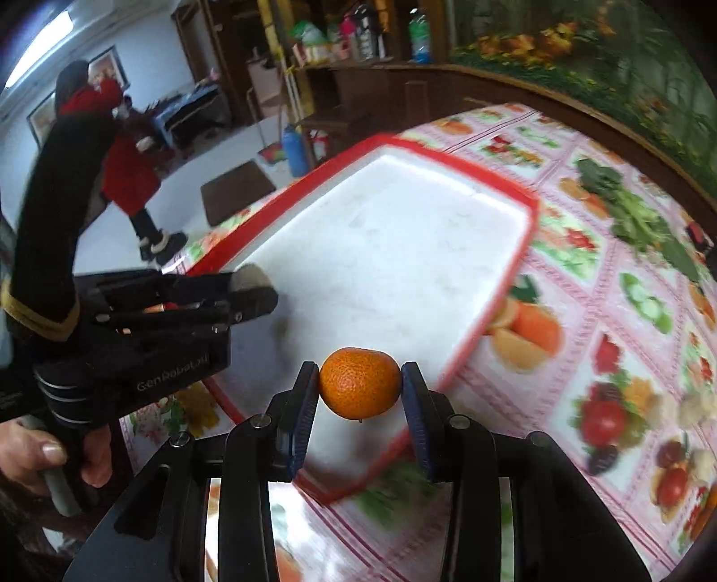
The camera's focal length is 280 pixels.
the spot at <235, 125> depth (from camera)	2948 mm
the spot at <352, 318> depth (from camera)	190 mm
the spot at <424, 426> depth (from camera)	77 mm
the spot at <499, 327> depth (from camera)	175 mm
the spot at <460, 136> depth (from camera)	336 mm
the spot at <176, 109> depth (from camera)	2078 mm
